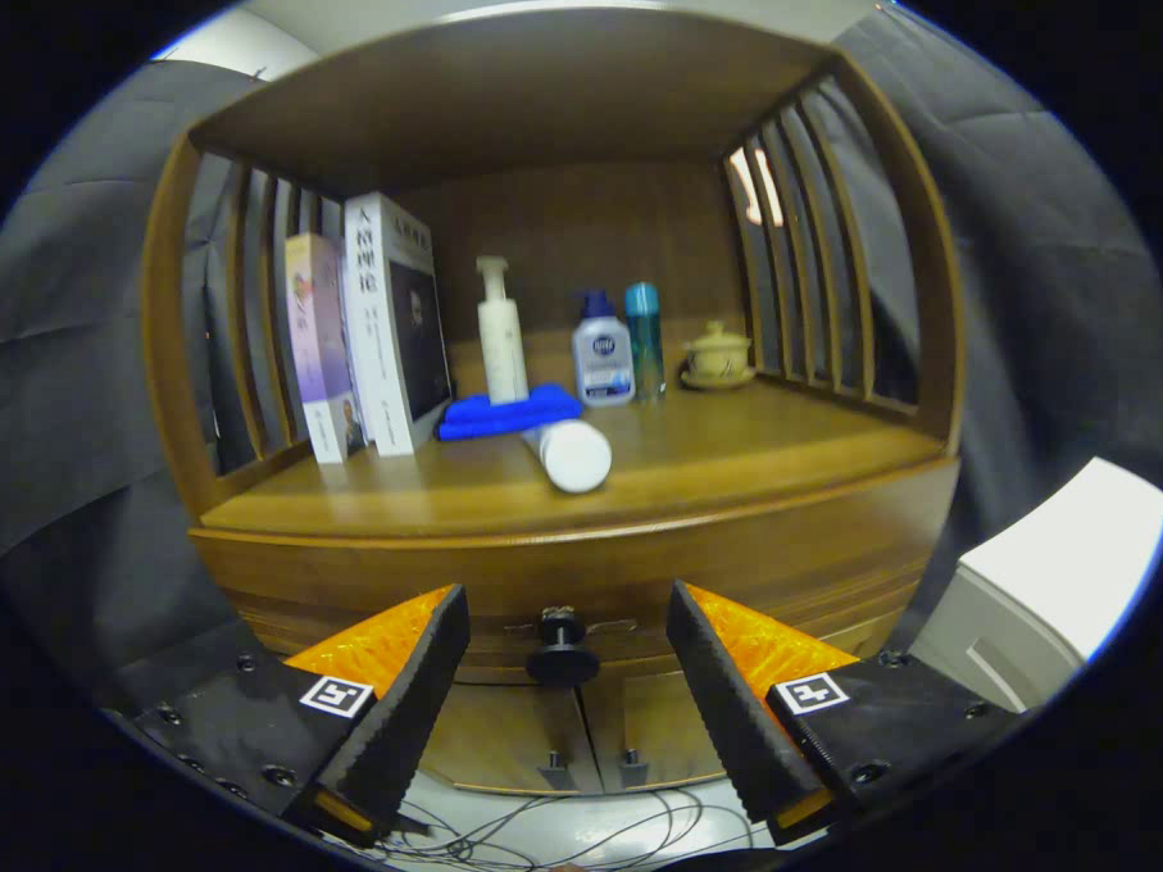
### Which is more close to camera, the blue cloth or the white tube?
the white tube

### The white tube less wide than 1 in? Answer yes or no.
no

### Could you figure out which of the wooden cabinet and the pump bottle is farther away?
the pump bottle

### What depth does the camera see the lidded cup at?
approx. 17.1 in

